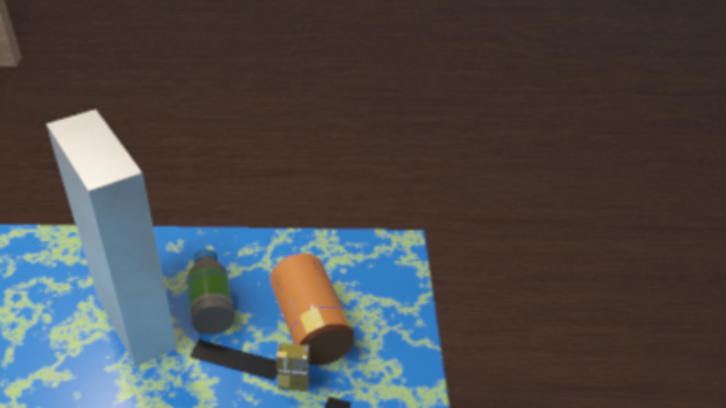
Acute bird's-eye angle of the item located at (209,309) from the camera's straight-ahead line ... 16°
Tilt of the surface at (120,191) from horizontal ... 89°
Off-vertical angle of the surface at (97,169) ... 90°
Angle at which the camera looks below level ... 40°
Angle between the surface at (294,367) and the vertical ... 1°
